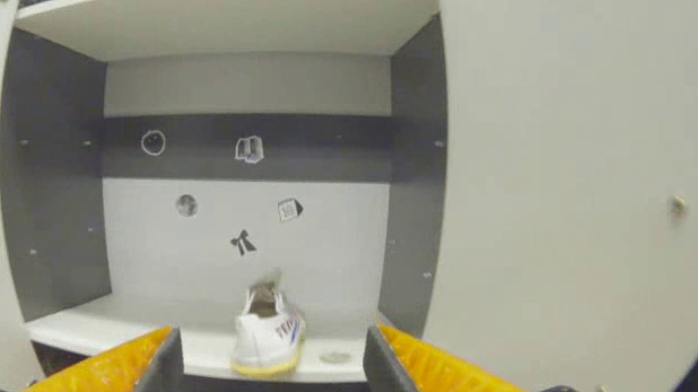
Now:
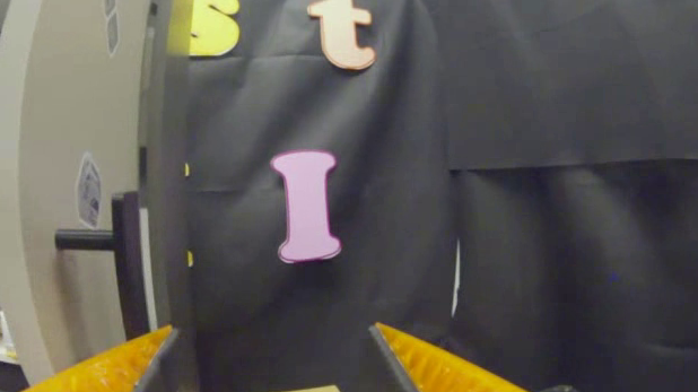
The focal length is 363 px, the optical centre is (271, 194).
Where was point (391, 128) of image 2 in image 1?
hidden
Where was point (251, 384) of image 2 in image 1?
hidden
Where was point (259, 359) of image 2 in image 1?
hidden
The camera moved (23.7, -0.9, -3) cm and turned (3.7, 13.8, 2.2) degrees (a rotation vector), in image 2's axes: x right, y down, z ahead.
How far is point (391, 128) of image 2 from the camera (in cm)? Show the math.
In image 1: hidden, so can't triangulate
Estimated depth ~ 99.3 cm
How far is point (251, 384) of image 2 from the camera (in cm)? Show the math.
In image 1: hidden, so can't triangulate
Estimated depth ~ 94.6 cm
